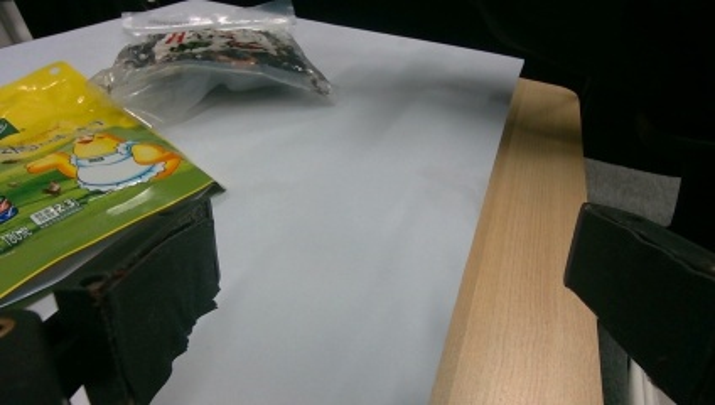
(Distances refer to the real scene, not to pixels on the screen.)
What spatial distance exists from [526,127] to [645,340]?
328 mm

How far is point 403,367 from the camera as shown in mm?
153

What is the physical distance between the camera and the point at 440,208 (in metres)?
0.231

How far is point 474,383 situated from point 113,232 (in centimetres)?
18.7

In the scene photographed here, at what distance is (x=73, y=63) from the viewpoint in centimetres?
36.1

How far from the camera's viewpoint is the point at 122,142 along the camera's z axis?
0.228m

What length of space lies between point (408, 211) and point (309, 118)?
0.130 meters

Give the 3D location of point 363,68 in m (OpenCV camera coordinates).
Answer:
(0.006, -0.146, 0.397)

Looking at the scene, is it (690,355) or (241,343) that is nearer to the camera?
(690,355)

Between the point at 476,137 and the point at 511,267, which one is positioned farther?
the point at 476,137

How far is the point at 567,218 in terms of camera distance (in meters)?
0.263

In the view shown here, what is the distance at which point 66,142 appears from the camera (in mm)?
223

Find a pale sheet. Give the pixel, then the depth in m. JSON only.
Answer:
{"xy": [354, 221], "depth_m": 0.217}

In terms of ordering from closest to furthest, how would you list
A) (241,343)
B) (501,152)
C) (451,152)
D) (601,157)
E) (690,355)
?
1. (690,355)
2. (241,343)
3. (451,152)
4. (501,152)
5. (601,157)

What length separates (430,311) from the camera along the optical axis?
0.175 metres

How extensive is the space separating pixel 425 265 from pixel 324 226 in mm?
61

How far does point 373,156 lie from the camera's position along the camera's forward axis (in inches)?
10.62

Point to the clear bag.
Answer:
(220,51)

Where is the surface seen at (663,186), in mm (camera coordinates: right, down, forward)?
(1155, -62, 1370)
